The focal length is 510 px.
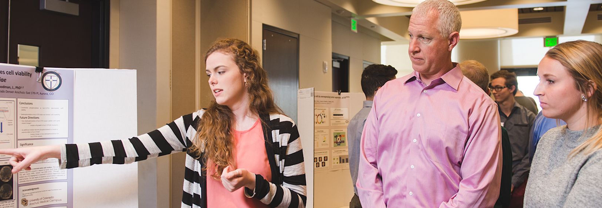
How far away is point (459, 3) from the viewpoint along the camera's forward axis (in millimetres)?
6387

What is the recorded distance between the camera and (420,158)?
186cm

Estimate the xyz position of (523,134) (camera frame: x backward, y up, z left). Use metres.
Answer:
(-3.86, -0.23, -1.70)

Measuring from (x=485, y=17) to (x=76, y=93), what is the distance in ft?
25.6

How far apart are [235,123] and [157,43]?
8.77 ft

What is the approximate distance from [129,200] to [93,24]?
8.59ft

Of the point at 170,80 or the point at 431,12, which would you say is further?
the point at 170,80

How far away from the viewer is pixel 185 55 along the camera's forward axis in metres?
4.85

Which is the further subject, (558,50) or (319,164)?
(319,164)

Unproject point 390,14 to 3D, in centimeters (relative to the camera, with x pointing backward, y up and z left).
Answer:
(-917, 161, -161)

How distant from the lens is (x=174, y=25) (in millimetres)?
4685

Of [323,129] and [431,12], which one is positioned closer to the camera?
[431,12]

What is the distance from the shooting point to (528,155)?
356 centimetres

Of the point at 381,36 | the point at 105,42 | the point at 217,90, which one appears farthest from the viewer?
the point at 381,36

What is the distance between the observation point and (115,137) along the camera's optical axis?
7.48 feet

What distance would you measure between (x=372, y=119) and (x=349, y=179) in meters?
3.59

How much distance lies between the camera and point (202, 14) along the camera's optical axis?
16.9ft

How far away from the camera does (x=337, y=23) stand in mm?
9602

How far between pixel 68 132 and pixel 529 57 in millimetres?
13969

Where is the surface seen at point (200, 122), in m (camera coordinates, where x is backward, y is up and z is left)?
(-1.99, -0.07, 0.39)

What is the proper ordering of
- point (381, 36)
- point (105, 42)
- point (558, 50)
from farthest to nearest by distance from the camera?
point (381, 36) > point (105, 42) > point (558, 50)

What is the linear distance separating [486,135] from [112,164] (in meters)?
1.48

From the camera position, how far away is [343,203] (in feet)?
18.2
